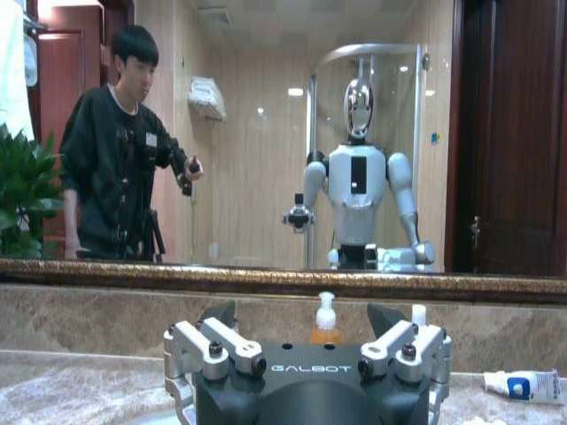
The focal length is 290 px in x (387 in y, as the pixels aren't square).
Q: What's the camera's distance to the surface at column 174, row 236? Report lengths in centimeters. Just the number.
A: 215.3
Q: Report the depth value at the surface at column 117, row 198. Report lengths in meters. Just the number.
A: 1.304
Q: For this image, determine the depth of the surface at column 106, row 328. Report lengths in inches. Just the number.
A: 26.4
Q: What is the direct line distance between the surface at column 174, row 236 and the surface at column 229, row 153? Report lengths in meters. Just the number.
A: 1.133
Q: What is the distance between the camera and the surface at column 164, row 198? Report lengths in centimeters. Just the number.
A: 216.5
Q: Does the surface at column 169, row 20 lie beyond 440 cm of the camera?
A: No.
